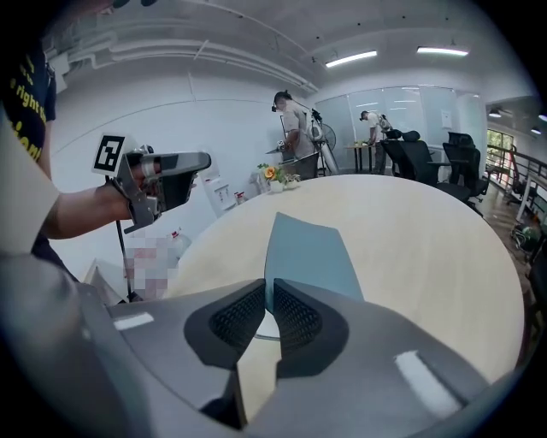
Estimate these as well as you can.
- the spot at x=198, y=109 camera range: 145 centimeters
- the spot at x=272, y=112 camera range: 244 centimeters
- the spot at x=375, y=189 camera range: 43 centimeters
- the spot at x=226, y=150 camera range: 192 centimeters
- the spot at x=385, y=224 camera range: 26 centimeters
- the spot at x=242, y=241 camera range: 36 centimeters
